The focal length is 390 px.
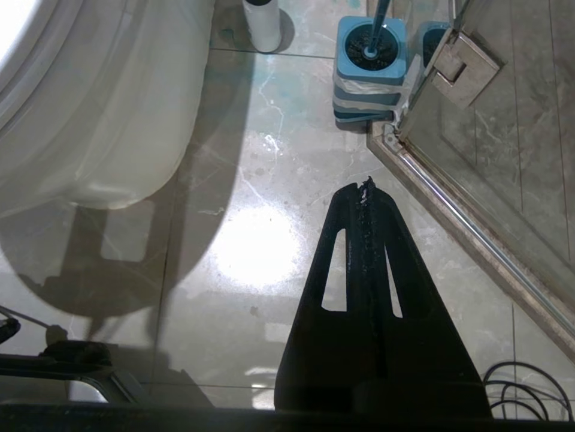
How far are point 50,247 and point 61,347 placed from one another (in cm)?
17.3

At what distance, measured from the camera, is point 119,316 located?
2.123 ft

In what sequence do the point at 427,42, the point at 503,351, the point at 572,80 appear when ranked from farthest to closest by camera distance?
the point at 503,351
the point at 427,42
the point at 572,80

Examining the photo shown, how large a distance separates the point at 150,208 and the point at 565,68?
2.022 feet

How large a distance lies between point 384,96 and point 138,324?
0.53m

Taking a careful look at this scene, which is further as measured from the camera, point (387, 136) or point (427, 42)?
point (387, 136)

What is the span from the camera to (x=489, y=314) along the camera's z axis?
1.980 feet

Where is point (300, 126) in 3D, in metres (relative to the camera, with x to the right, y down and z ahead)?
(0.027, -0.162, 0.704)

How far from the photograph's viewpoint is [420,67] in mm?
471

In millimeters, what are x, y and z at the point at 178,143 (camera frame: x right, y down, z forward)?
(-184, -123, 678)

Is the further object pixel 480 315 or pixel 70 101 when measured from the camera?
pixel 480 315

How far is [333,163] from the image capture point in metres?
0.68

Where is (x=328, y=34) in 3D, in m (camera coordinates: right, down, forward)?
(0.082, -0.353, 0.745)

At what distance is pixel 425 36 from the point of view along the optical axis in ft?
1.43

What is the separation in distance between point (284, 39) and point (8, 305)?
0.66 meters

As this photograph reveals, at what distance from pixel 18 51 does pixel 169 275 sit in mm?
433

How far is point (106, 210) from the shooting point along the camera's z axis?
0.69m

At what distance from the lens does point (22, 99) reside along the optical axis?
300mm

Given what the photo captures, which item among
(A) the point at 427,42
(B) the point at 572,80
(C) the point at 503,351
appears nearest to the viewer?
(B) the point at 572,80

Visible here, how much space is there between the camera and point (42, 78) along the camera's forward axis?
306 mm

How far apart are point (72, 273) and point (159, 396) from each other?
0.25 m

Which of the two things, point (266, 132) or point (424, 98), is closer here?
point (424, 98)

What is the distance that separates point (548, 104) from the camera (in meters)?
0.37
